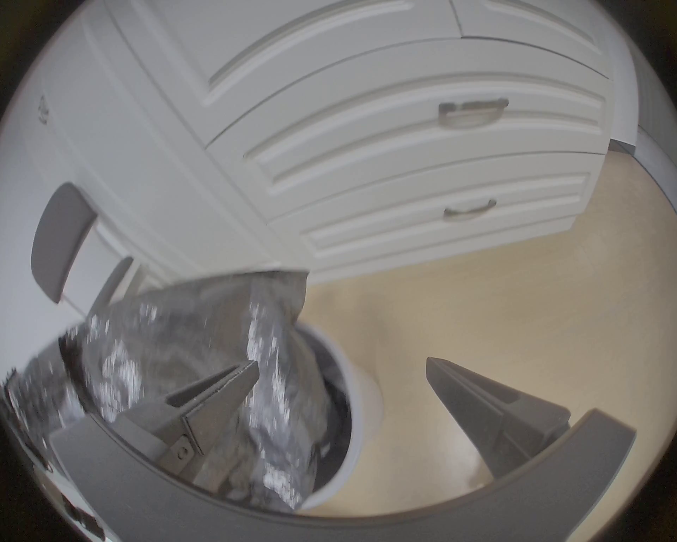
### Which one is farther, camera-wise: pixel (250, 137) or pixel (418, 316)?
pixel (418, 316)

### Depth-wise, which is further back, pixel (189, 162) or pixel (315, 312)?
pixel (315, 312)

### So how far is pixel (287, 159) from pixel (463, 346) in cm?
~47.4 cm

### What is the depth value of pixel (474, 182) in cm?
~25.1 cm

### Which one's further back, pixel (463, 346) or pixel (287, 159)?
pixel (463, 346)

